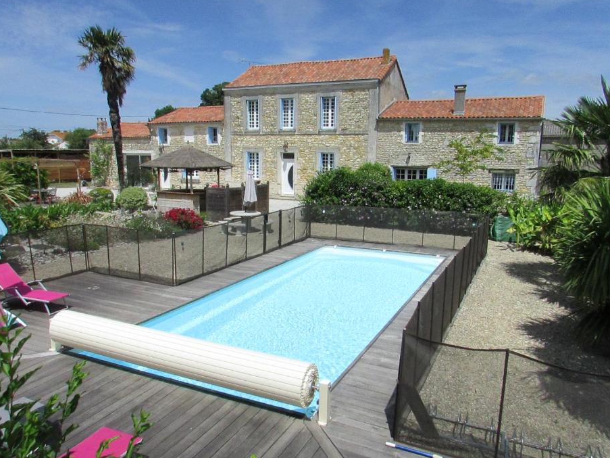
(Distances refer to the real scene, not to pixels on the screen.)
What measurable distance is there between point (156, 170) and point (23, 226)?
20647mm

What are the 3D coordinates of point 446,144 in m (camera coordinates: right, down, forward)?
(7.32, -4.36, 24.46)

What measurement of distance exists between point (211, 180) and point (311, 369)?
26.6 m

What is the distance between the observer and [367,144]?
2603 centimetres

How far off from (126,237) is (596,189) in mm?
9515

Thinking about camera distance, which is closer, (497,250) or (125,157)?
(497,250)

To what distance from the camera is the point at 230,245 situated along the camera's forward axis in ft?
40.9

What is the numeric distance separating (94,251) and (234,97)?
1977cm

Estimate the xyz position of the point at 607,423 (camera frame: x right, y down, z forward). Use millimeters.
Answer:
(2802, 1795, 4332)

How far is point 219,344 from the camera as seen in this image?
5.71 m

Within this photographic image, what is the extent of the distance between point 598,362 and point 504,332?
61.4 inches

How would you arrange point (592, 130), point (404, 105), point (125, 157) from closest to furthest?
point (592, 130) → point (404, 105) → point (125, 157)

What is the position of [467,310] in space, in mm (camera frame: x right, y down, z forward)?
(3461, 1724, 9980)

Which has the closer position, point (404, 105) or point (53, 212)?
point (53, 212)

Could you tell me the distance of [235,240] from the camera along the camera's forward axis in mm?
12726

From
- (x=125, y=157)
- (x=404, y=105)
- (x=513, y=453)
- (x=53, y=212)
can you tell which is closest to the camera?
(x=513, y=453)

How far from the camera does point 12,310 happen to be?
858 cm

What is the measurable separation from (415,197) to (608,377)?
51.8ft

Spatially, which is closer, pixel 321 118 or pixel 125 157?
pixel 321 118

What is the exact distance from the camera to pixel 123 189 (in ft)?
70.2

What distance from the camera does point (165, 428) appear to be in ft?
16.6

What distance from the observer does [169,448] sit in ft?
15.5

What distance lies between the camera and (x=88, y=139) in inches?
1392
